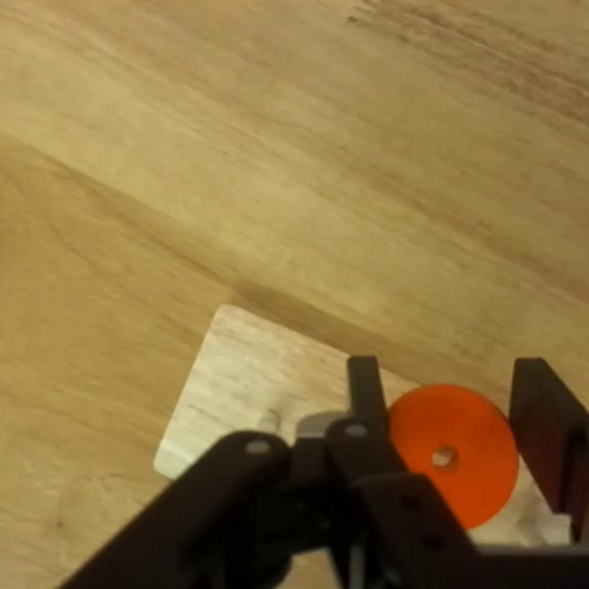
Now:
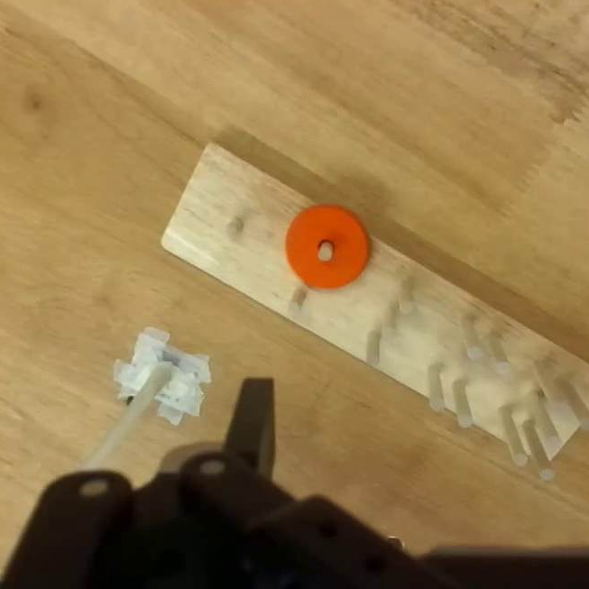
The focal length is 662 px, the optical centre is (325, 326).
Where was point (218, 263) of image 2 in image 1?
hidden
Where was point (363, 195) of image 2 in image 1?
[457, 331]
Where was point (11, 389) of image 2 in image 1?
out of view
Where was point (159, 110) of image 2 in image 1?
[156, 231]
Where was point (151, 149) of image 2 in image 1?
[142, 286]
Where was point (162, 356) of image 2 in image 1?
out of view
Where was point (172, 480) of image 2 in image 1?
on the gripper
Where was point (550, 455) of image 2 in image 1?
out of view
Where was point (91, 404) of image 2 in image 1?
out of view
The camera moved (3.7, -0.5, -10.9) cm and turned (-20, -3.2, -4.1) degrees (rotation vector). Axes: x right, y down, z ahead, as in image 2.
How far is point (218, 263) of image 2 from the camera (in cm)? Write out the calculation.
Match in image 1: hidden, so can't triangulate
Depth by eye ≈ 30.5 cm
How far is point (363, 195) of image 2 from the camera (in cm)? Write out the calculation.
Match in image 1: (457, 331)
Lens distortion: small
Corrected for the turn = (457, 331) rotated by (20, 3.2, 4.1) degrees = (513, 101)
Parallax in x = 513 − 363 = 150 px
Pixels from centre = 513 − 325 = 188 px
Depth = (focal length × move right − pixels from centre × move ahead) / parallax = (662 × 3.7 − 188 × (-10.9)) / 150 = (2449.4 − (-2049.2)) / 150 = 4498.6 / 150 = 30.0 cm
